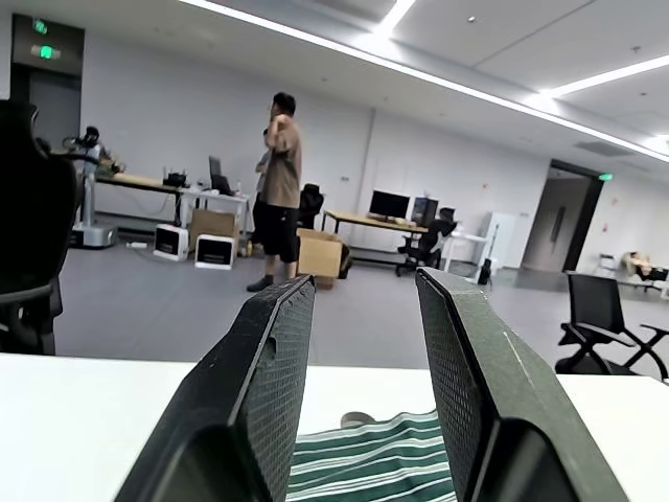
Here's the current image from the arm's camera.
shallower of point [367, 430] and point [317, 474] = point [317, 474]
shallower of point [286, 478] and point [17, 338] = point [286, 478]
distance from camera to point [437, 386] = 7.7cm
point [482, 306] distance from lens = 6.8cm
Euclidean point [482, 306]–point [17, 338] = 124.9cm
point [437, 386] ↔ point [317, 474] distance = 28.1cm
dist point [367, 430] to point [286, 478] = 32.3cm
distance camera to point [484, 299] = 7.0cm
